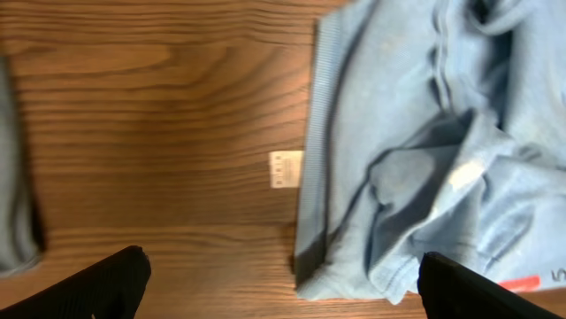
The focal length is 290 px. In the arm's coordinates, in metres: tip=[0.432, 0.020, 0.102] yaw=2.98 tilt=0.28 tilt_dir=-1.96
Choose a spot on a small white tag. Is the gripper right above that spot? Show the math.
Small white tag: pixel (285, 168)
Going straight down, the gripper lands at: (272, 179)
Gap right in the picture ≈ 0.009 m
Gap up in the picture ≈ 0.008 m
Picture right, in the arm's axes = (cos(yaw), sin(yaw)) = (cos(2.98), sin(2.98)) = (-0.987, 0.161)
Picture up, in the arm's axes = (-sin(yaw), cos(yaw)) = (-0.161, -0.987)
Move = gap right × picture right + gap up × picture up = 0.009 × (-0.987, 0.161) + 0.008 × (-0.161, -0.987) = (-0.010, -0.006) m
Target = tip + move = (0.432, 0.020) + (-0.010, -0.006) = (0.422, 0.014) m
Length of the move = √((-0.010)² + (-0.006)²) = 0.012 m
Lined up (within 0.02 m)? 0.012 < 0.02, so yes
